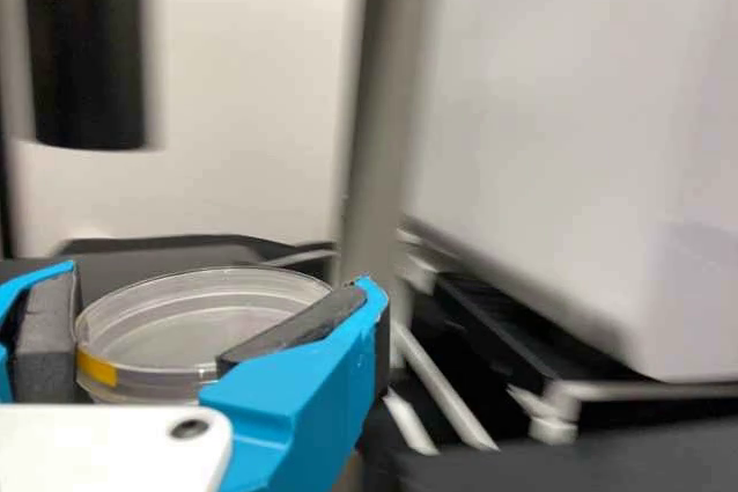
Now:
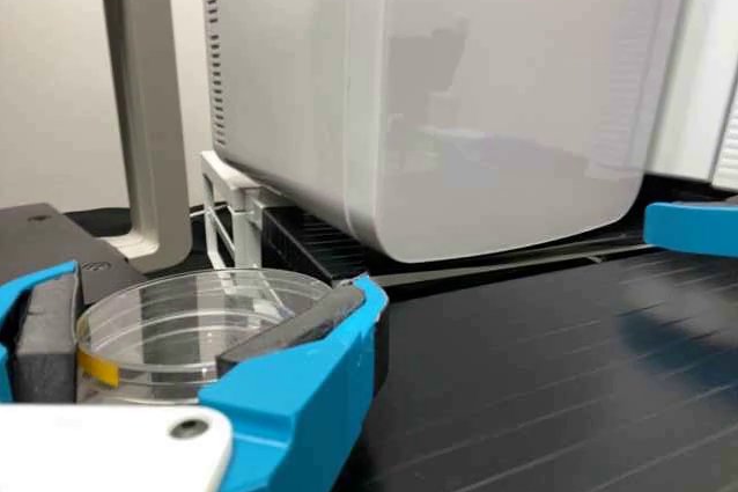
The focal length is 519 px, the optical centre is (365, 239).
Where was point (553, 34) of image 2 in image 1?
out of view
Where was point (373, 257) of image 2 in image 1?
[593, 359]
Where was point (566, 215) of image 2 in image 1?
out of view
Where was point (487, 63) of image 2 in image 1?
out of view
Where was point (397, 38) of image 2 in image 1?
[711, 126]
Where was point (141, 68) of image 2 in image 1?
[396, 130]
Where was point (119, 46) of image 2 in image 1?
[373, 104]
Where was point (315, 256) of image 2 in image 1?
[525, 347]
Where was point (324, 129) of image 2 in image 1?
[569, 210]
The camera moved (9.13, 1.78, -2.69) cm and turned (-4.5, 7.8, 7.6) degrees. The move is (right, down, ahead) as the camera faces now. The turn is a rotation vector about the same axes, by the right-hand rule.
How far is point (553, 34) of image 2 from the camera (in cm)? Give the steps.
Same point in image 1: out of view, so can't triangulate
Estimated depth: about 31.2 cm
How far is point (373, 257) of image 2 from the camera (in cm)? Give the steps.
Same point in image 1: (593, 359)
Lens distortion: small
With the camera's turn undone = (593, 359) rotated by (4.5, -7.8, -7.6) degrees = (521, 287)
Parallax in x = 521 - 373 = 148 px
Pixels from centre = 521 - 365 = 156 px
Depth = (focal length * move right - pixels from centre * move ahead) / parallax = (519 * 9.13 - 156 * (-2.69)) / 148 = (4738.47 - (-419.64)) / 148 = 5158.11 / 148 = 34.9 cm
